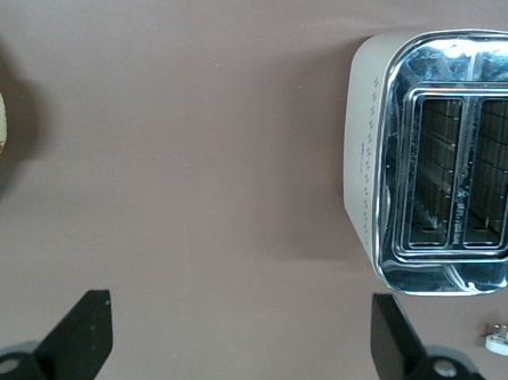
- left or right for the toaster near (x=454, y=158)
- Right.
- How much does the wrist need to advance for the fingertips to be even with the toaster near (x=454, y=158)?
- 229 mm.
